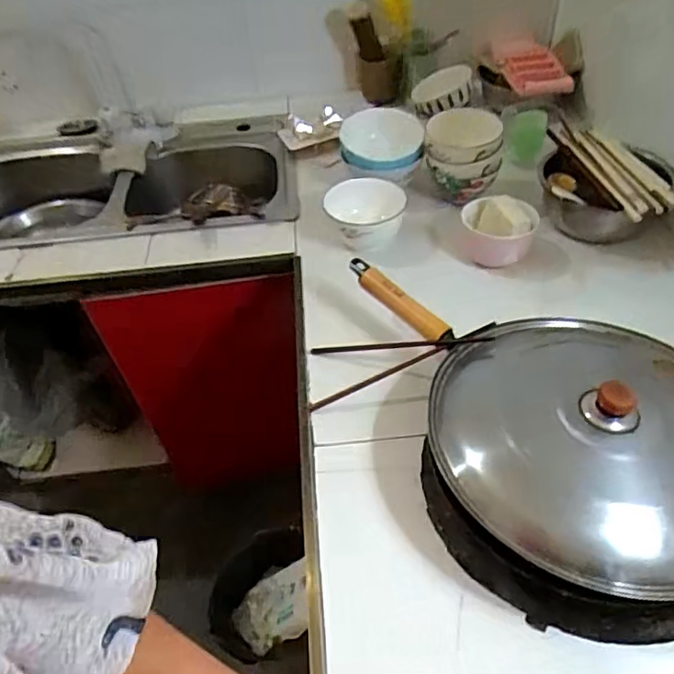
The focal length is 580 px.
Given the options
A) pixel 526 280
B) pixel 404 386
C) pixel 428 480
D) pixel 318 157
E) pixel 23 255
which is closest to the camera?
pixel 428 480

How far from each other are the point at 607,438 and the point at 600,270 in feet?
1.243

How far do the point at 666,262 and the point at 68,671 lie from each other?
34.04 inches

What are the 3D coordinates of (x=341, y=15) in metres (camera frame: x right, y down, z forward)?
(0.010, -0.585, 1.104)

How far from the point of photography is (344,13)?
108.9 cm

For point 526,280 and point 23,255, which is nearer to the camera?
point 526,280

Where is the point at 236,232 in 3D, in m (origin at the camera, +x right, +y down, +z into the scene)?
(-0.171, -0.177, 1.018)

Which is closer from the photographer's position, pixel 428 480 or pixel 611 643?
pixel 611 643

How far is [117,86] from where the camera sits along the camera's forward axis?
1.148 m

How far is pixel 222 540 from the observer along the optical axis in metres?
1.221

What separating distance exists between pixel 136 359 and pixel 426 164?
24.56 inches

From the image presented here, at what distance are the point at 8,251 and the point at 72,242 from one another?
0.394 ft

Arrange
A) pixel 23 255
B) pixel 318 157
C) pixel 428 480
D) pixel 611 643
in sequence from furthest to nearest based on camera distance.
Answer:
pixel 318 157, pixel 23 255, pixel 428 480, pixel 611 643

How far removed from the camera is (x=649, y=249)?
2.759 feet

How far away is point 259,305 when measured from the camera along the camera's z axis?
1.033 m

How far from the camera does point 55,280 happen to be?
3.173 ft

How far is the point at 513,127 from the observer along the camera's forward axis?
40.17 inches

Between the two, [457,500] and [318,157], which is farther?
[318,157]

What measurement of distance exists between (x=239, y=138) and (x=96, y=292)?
1.465ft

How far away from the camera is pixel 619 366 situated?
2.092 ft

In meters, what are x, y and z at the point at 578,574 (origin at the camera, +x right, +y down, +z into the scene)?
(0.209, 0.206, 0.480)

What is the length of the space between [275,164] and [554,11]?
63.1 cm

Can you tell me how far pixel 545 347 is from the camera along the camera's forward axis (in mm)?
661
